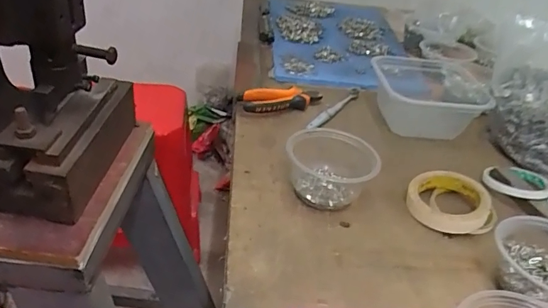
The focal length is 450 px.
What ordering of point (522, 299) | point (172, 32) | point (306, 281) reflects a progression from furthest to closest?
1. point (172, 32)
2. point (306, 281)
3. point (522, 299)

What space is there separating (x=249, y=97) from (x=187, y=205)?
66.8cm

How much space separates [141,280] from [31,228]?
78.4 centimetres

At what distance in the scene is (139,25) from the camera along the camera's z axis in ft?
4.348

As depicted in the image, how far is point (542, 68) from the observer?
69.2 cm

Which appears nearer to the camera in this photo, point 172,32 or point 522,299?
point 522,299

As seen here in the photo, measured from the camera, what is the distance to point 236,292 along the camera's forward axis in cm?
44.1

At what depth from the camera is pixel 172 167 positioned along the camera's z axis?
1221 mm

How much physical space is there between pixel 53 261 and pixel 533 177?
0.648 metres

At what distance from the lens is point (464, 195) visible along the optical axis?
59.1 centimetres

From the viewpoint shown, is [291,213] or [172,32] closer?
[291,213]

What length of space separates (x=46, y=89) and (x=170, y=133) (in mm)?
630

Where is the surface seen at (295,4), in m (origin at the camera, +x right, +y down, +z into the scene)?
(0.054, -0.383, 1.144)

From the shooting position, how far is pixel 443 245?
527mm

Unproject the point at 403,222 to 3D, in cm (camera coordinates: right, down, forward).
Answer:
(16.1, 8.5, 55.2)

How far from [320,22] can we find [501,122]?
56.1cm

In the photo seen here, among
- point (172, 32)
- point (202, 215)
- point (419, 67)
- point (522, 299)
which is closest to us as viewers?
point (522, 299)

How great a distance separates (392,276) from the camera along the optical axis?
0.475 metres

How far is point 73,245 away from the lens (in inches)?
20.20

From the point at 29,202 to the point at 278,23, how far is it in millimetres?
710

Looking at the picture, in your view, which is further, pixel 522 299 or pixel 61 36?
pixel 61 36

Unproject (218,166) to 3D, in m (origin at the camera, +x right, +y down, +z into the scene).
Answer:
(-0.213, 0.047, 1.703)

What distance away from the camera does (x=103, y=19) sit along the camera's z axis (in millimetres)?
1449
